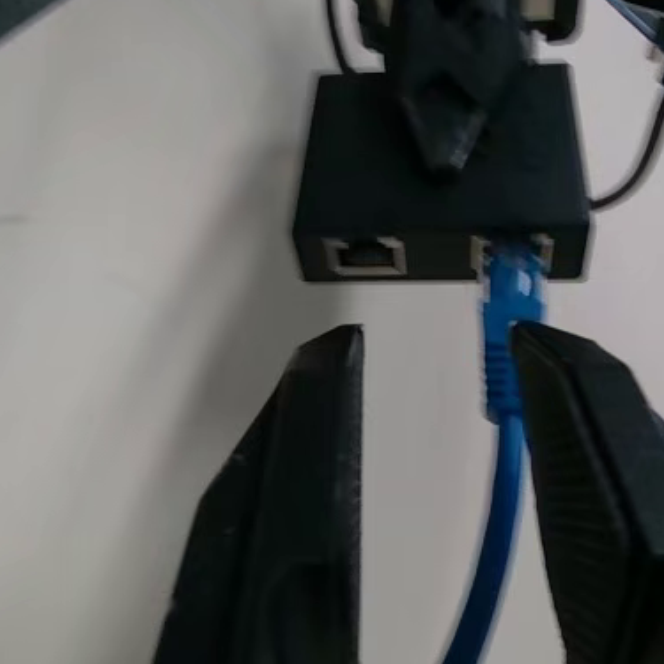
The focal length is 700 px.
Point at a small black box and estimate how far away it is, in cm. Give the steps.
Pixel: (374, 218)
Opposite edges: (303, 173), (582, 171)
Span in the image = √((582 − 303)² + (173 − 171)²) = 279 px
Real span ≈ 5.3 cm
Depth = focal length × real span ÷ span in the image = 700 × 5.3 ÷ 279 = 13.3 cm
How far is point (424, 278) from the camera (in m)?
0.138
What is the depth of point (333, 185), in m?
0.134
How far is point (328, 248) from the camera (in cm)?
13.3
